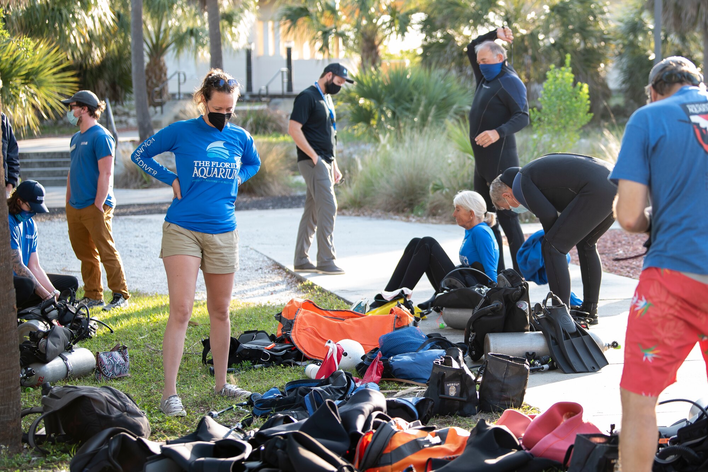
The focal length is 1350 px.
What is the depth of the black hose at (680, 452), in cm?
528.1
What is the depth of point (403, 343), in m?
8.891
